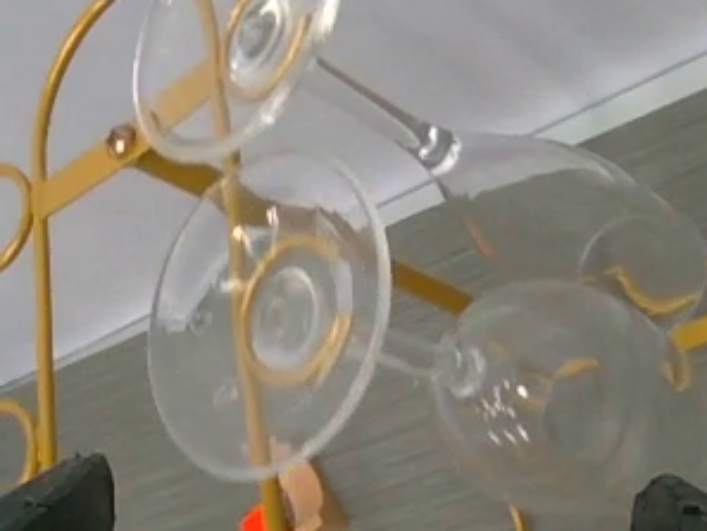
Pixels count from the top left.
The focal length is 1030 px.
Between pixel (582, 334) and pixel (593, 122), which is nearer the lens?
Pixel (582, 334)
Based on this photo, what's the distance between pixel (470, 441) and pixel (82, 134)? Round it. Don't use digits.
Fourteen inches
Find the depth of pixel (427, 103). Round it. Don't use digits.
Twenty-three inches
